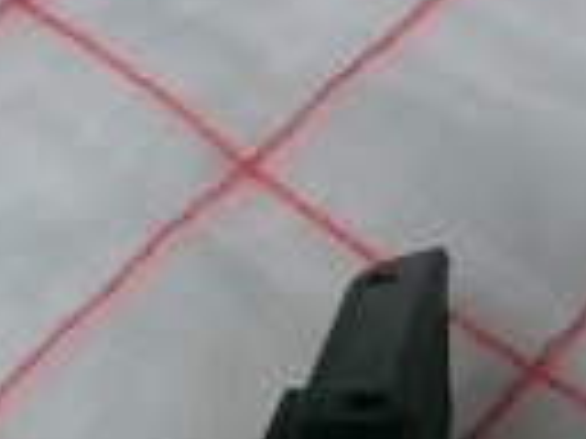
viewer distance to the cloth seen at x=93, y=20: 6.3 inches
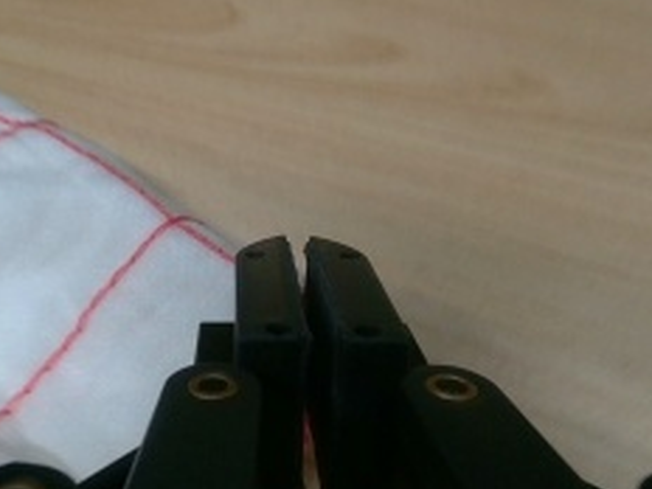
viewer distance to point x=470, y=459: 2.4 inches
